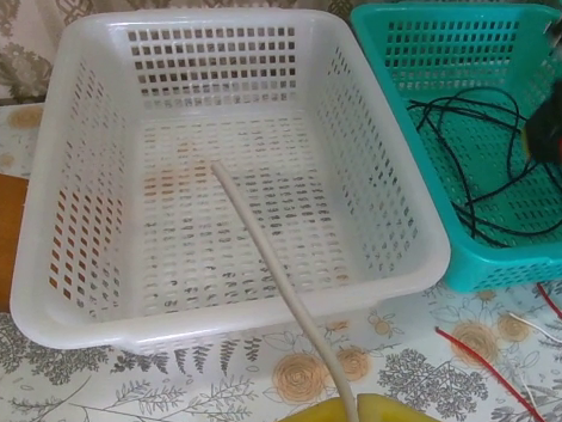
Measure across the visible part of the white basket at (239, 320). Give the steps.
True span ≈ 26.7 cm
Edges: (30, 183), (420, 175)
Span in pixels = √((420 − 30)² + (183 − 175)²) = 390 px
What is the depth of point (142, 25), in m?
0.443
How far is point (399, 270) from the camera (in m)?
0.351
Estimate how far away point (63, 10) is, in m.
0.463
